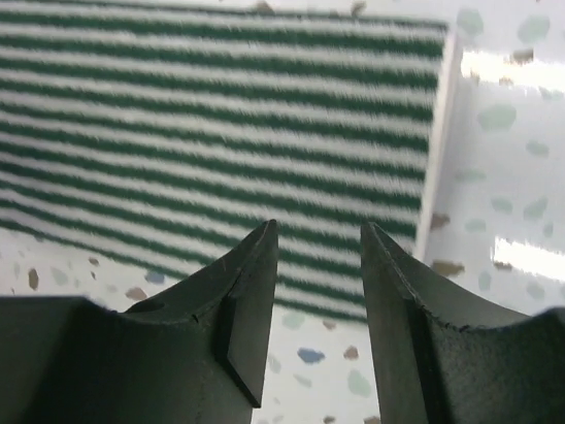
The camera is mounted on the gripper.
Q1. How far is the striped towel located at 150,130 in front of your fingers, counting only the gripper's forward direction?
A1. 12 centimetres ahead.

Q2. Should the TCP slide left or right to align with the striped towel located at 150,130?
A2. That's left.

